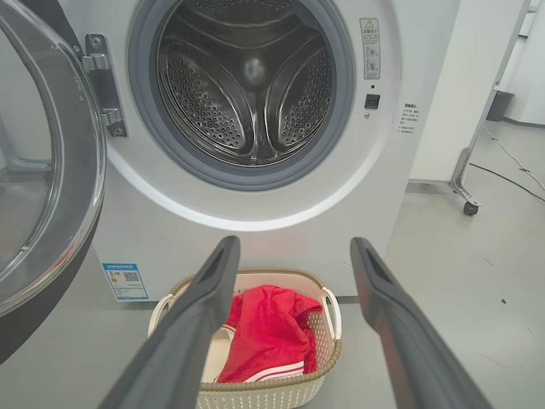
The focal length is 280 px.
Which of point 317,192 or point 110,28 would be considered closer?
point 110,28

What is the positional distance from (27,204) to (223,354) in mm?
401

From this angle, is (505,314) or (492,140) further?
(492,140)

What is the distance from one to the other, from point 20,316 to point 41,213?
4.35 inches

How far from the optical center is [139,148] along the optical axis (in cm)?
47.4

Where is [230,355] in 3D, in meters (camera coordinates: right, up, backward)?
(-0.071, -0.258, -0.470)

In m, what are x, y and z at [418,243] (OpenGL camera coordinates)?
(0.483, -0.129, -0.873)

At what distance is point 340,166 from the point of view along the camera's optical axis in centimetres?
49.5

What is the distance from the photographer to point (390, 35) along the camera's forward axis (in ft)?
1.245

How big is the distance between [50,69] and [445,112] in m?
1.118

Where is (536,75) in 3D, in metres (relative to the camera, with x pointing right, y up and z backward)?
(2.435, 1.206, -2.309)

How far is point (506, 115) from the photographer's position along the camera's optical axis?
2.616 metres

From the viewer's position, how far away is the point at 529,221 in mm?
1004

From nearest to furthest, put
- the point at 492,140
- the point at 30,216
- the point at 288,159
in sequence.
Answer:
the point at 30,216
the point at 288,159
the point at 492,140

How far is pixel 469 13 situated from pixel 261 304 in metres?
1.050

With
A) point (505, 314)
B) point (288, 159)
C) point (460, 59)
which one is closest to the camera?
point (288, 159)

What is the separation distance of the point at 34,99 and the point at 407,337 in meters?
0.367

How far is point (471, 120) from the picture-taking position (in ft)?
3.233

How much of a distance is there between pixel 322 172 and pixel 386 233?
18.6 cm

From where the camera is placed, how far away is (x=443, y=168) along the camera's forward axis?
1105 millimetres

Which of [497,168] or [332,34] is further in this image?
[497,168]

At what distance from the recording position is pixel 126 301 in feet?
2.137

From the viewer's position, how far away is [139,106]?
0.444 metres
